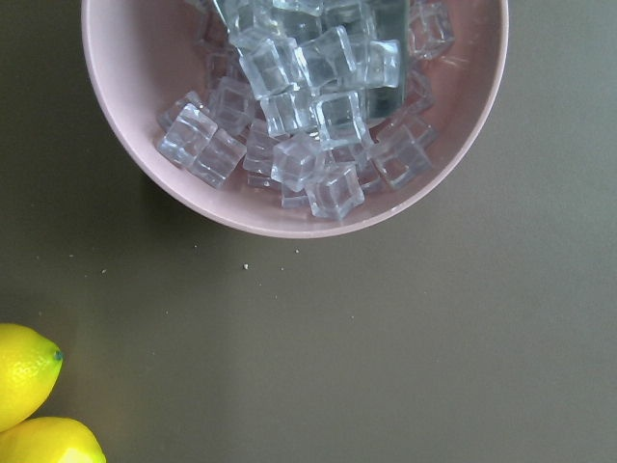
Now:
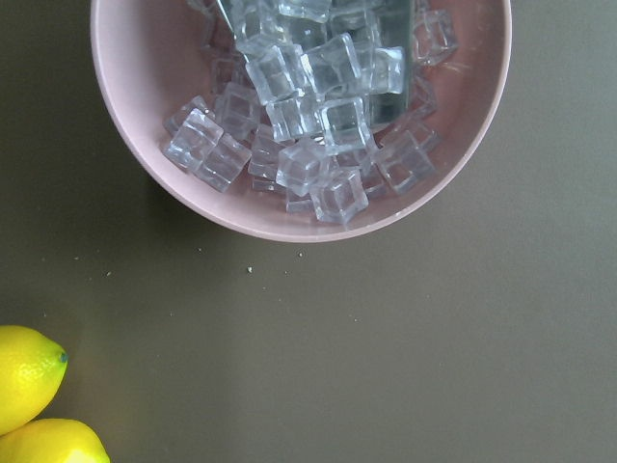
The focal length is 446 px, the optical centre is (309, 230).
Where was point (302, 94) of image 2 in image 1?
[297, 88]
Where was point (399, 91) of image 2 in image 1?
[395, 84]
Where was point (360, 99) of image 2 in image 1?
[355, 93]
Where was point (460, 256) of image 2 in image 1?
[457, 251]
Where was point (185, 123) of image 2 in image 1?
[179, 118]
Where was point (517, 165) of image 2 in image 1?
[514, 160]
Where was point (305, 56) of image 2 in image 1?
[299, 49]
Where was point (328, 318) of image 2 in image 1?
[325, 315]
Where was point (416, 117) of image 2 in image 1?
[413, 111]
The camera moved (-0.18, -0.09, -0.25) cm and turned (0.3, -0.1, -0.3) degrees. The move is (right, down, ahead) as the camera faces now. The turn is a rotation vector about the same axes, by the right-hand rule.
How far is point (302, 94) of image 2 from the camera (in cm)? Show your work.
Same point in image 1: (297, 88)
Lens distortion: small
Without the rotation = (297, 88) rotated by (-0.3, 0.1, 0.3) degrees = (299, 91)
Shift in x = 299 − 302 = -3 px, too small to triangulate
Estimated depth ≈ 22.5 cm
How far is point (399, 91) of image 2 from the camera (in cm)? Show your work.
Same point in image 1: (395, 84)
Lens distortion: small
Without the rotation = (395, 84) rotated by (-0.3, 0.1, 0.3) degrees = (396, 87)
Shift in y = 87 − 91 = -4 px, too small to triangulate
Estimated depth ≈ 22.7 cm
